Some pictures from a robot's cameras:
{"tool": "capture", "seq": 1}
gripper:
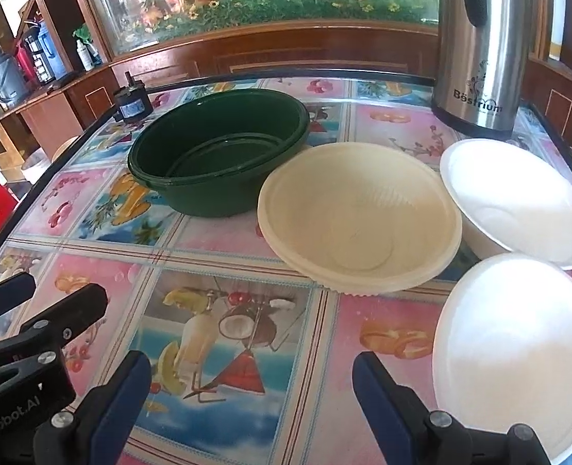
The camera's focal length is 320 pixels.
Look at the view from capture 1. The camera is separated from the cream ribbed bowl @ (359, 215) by 265 millimeters.
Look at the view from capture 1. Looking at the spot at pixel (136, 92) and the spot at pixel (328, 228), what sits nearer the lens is the spot at pixel (328, 228).
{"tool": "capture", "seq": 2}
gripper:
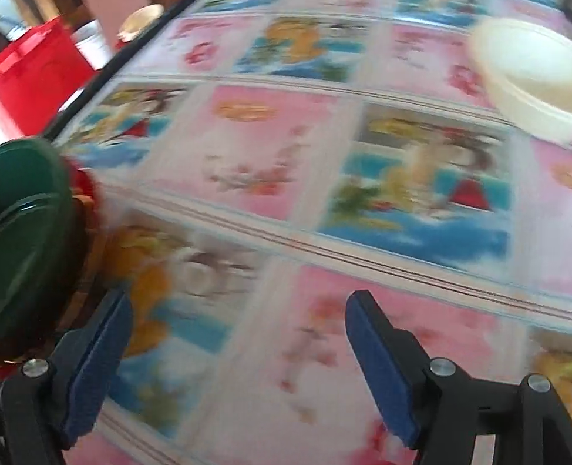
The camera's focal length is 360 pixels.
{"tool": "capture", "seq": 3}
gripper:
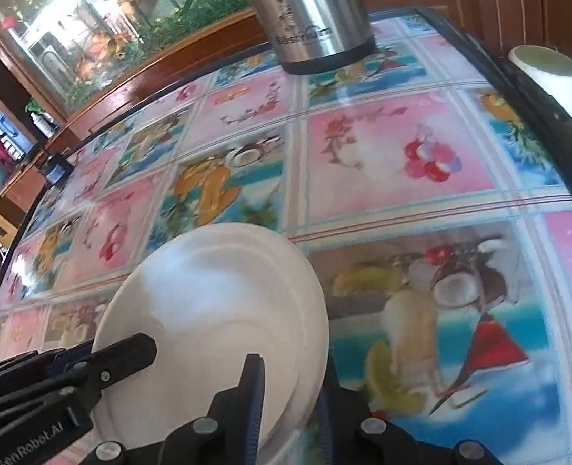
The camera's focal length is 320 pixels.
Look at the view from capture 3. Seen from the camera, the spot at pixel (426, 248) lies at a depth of 165 millimeters.
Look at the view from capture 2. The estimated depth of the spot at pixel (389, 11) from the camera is 358 millimeters.
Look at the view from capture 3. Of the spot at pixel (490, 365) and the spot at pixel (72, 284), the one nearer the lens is the spot at pixel (490, 365).
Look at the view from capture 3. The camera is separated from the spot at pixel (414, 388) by 124 millimeters.
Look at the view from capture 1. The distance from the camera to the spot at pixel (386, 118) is 381 millimeters.
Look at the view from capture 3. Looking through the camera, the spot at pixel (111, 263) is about 272 millimeters away.
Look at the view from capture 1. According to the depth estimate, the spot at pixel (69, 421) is 57 millimeters from the camera.
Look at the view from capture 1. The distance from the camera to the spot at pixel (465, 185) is 242 millimeters.
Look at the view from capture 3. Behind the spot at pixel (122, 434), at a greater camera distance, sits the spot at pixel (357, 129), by 128 millimeters.
